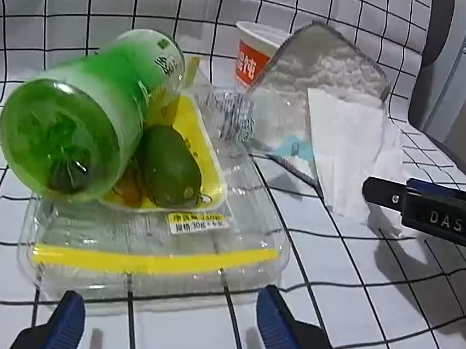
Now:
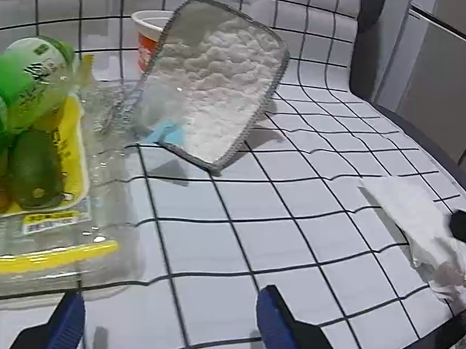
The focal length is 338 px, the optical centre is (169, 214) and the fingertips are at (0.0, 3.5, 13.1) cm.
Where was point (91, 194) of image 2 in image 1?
[229, 199]
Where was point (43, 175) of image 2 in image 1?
[191, 174]
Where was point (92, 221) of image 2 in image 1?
[237, 226]
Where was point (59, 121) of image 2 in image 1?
[173, 120]
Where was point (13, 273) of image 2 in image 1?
[172, 274]
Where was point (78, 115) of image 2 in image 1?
[198, 116]
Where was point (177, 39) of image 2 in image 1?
[292, 58]
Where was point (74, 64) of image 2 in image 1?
[185, 64]
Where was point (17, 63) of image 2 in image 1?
[146, 53]
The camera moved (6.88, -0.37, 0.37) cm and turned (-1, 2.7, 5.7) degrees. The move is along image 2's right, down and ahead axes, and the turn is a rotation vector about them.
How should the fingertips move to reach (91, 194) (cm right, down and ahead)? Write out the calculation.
Same point in image 1: (229, 199)
Lens distortion: small
With the camera's turn undone = (229, 199) rotated by (1, -2.7, -5.7) degrees = (211, 188)
Shift in x = 211 - 91 = 120 px
Pixels from centre = 211 - 169 = 42 px
Depth = (focal length * move right - pixels from centre * move ahead) / shift = (338 * 6.88 - 42 * 0.37) / 120 = (2325.44 - 15.54) / 120 = 2309.9 / 120 = 19.2 cm
Right of the camera ≈ -4.6 cm
Down from the camera ≈ -1.1 cm
From the fingertips = (right, down, depth) - fingertips = (-4.6, -1.1, 19.2) - (0.0, 3.5, 13.1) = (-4.6, -4.6, 6.1) cm
Between the fingers? no
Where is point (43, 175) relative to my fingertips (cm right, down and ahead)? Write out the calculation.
Same point in image 1: (191, 174)
Lens distortion: small
With the camera's turn undone = (191, 174) rotated by (1, -2.7, -5.7) degrees = (171, 167)
Shift in x = 171 - 43 = 128 px
Pixels from centre = 171 - 169 = 2 px
Depth = (focal length * move right - pixels from centre * move ahead) / shift = (338 * 6.88 - 2 * 0.37) / 128 = (2325.44 - 0.74) / 128 = 2324.7 / 128 = 18.2 cm
Right of the camera ≈ -7.2 cm
Down from the camera ≈ -2.2 cm
From the fingertips = (right, down, depth) - fingertips = (-7.2, -2.2, 18.2) - (0.0, 3.5, 13.1) = (-7.2, -5.7, 5.1) cm
Between the fingers? no
